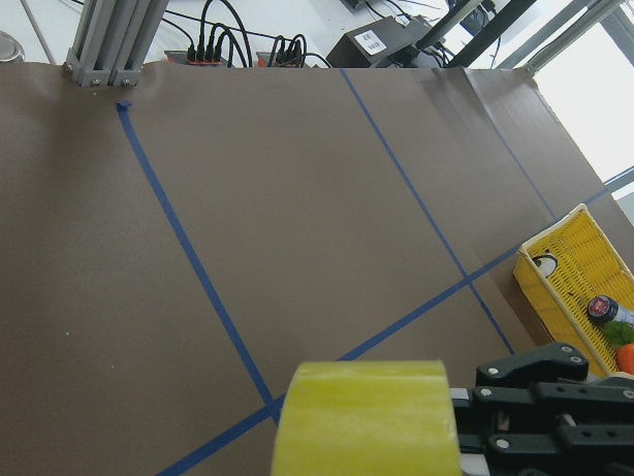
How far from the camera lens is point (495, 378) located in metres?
0.237

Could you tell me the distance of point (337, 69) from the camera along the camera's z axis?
0.780 metres

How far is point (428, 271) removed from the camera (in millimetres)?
673

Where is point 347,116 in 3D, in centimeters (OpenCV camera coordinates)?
(4.7, -18.7, 73.7)

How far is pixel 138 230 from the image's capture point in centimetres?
45.5

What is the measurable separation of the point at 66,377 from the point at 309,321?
23.8 centimetres

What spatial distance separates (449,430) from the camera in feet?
0.432

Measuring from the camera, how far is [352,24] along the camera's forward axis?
110.3 centimetres

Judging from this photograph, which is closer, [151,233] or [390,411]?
[390,411]

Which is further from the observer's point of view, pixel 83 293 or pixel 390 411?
pixel 83 293

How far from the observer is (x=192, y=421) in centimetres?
40.2

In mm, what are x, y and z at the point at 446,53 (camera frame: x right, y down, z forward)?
(305, -436, 1129)

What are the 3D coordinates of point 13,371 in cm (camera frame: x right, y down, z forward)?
(-22.0, 9.7, 34.8)

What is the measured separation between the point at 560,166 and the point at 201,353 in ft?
3.355

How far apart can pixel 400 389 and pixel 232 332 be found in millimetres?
338

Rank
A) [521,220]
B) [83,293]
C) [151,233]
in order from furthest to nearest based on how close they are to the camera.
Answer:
[521,220], [151,233], [83,293]

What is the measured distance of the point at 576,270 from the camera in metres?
0.911

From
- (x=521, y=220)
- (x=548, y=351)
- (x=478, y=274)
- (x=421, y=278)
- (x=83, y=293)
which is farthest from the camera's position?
(x=521, y=220)

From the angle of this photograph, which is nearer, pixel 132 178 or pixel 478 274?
pixel 132 178

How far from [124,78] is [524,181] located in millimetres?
795

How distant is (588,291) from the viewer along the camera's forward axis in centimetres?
89.9

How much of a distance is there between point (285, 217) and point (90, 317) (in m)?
0.245

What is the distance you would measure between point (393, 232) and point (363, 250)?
73 millimetres
